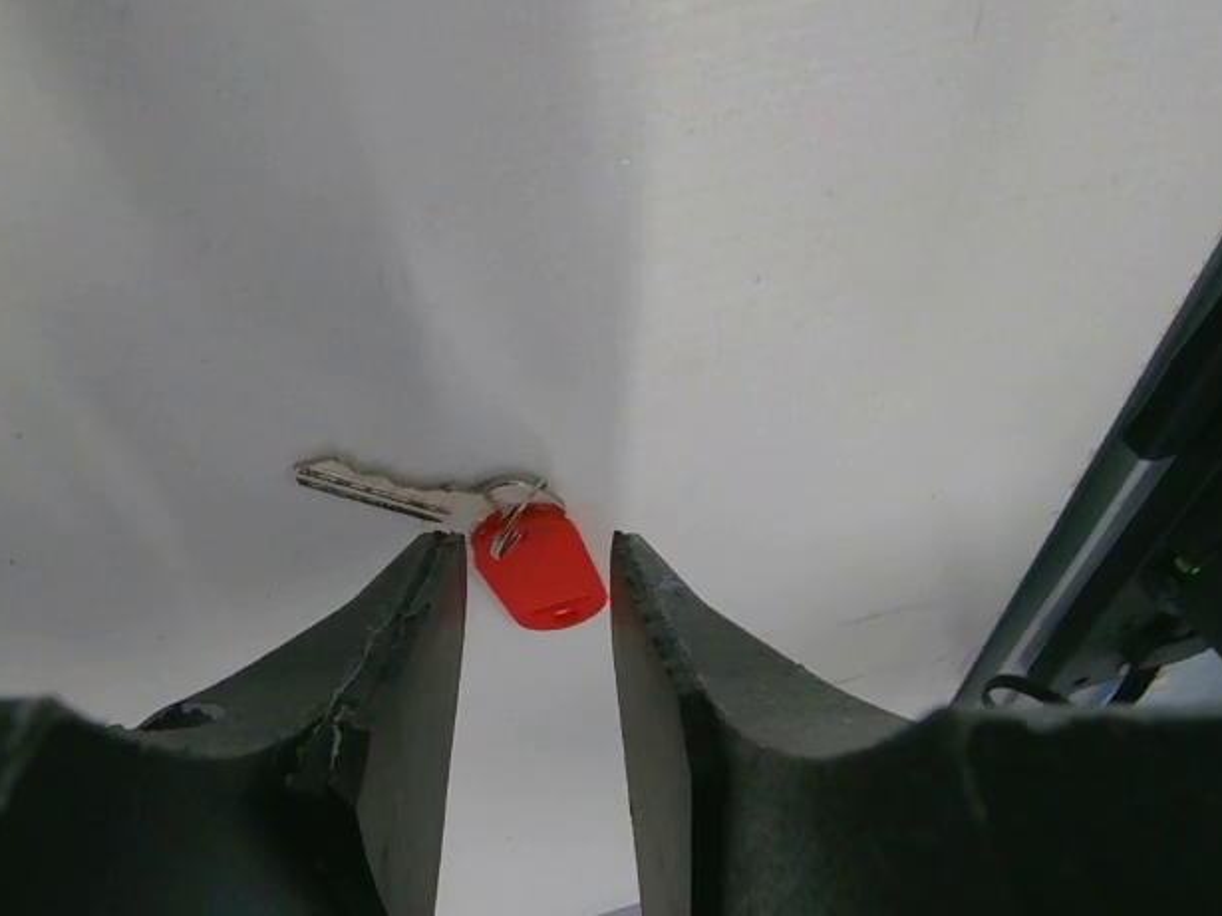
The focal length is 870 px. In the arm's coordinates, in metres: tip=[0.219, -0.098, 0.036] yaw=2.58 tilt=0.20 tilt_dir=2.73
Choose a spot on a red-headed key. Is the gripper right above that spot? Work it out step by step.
Red-headed key: at (543, 577)
Going straight down, the gripper lands at: (515, 460)
Gap right in the image ≈ 0.003 m
Gap up in the image ≈ -0.026 m
Image right, in the arm's axes = (cos(yaw), sin(yaw)) = (cos(2.58), sin(2.58)) = (-0.846, 0.533)
Image up, in the arm's axes = (-sin(yaw), cos(yaw)) = (-0.533, -0.846)
Move = gap right × image right + gap up × image up = 0.003 × (-0.846, 0.533) + (-0.026) × (-0.533, -0.846) = (0.011, 0.024) m
Target = tip + move = (0.219, -0.098) + (0.011, 0.024) = (0.230, -0.074) m
Distance to move = √(0.011² + 0.024²) = 0.026 m
Lined up (within 0.02 m)? 0.026 ≥ 0.02, so no
